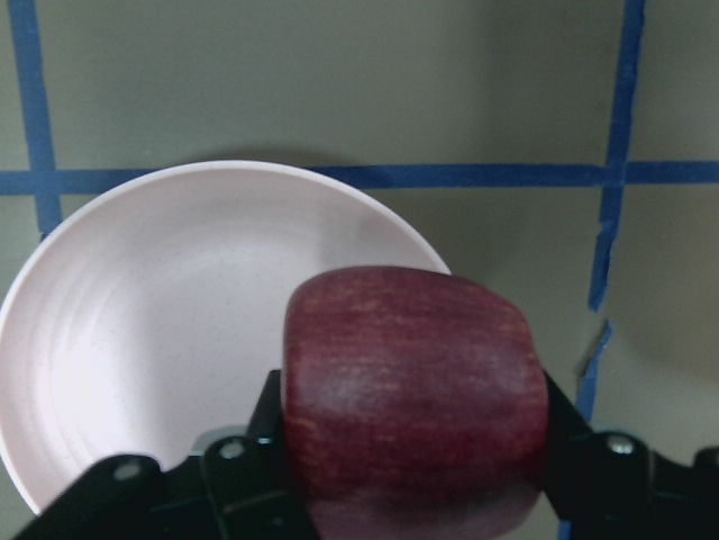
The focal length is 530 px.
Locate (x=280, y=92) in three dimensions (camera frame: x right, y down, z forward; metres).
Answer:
(-0.035, -0.070, 0.211)

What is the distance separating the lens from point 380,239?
210mm

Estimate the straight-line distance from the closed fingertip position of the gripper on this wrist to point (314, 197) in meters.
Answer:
0.09

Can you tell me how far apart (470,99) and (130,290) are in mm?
161

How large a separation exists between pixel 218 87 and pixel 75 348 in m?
0.12

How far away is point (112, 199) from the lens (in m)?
0.19

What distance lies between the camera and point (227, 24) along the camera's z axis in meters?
0.20

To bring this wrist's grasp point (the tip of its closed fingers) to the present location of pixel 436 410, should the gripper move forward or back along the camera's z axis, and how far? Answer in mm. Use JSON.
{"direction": "back", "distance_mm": 41}

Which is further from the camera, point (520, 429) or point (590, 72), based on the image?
point (590, 72)

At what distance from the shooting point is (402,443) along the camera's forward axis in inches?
4.56

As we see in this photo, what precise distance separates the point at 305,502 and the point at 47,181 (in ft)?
0.56

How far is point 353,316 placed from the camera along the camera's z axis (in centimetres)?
12.9

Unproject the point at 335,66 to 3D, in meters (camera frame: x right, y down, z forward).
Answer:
(-0.013, -0.080, 0.210)

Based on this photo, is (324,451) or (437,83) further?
(437,83)

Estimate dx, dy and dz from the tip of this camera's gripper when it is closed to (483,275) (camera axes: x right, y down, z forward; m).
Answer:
(0.040, -0.035, 0.079)

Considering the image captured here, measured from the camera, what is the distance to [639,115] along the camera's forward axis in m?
0.23

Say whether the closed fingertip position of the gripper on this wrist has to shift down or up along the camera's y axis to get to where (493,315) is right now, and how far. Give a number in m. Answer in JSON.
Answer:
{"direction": "up", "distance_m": 0.026}

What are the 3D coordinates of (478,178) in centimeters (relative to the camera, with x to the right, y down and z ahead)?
(4.7, -3.9, 22.6)

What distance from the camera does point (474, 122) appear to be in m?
0.22

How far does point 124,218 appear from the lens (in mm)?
197

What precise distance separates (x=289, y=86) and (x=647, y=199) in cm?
16.4

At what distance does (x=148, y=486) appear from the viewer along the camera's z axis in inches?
3.95

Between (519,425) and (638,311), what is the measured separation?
15.9 cm

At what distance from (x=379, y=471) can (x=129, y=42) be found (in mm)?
183

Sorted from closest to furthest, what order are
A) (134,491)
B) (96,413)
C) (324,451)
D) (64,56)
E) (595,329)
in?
(134,491) < (324,451) < (64,56) < (96,413) < (595,329)

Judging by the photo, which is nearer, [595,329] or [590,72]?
[590,72]

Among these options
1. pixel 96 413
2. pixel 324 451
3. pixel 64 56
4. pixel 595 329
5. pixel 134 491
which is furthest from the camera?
pixel 595 329
